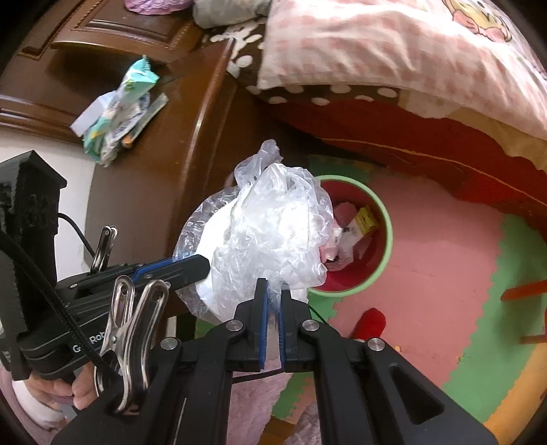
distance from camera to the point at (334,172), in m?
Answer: 0.655
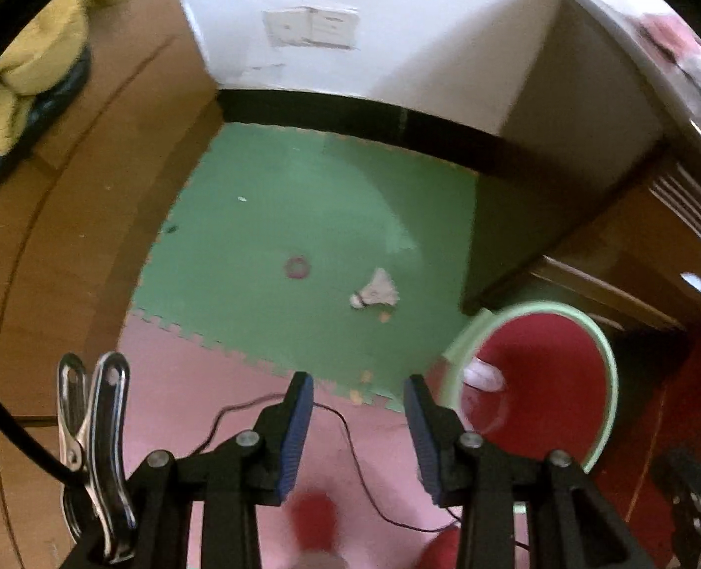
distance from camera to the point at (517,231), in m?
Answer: 0.375
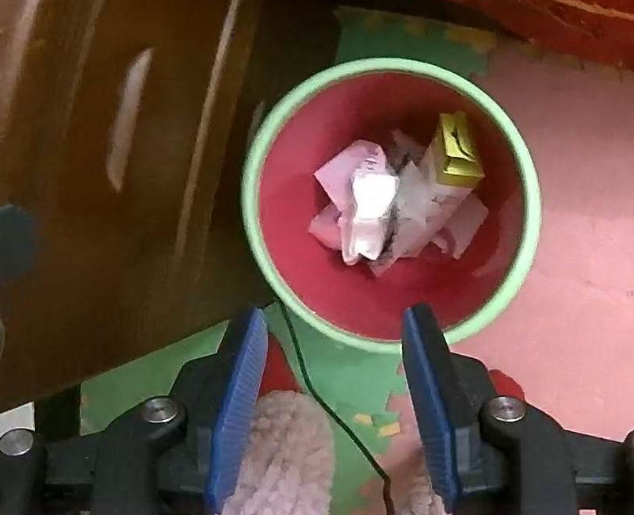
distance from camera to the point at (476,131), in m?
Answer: 0.426
